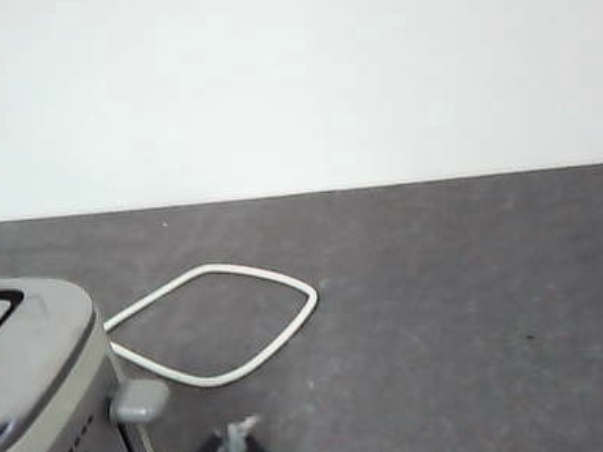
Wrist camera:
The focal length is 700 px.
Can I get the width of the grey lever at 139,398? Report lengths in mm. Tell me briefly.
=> The estimated width of the grey lever at 139,398 is 29 mm.
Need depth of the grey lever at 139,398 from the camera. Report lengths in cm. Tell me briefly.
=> The range from the camera to the grey lever at 139,398 is 36.4 cm.
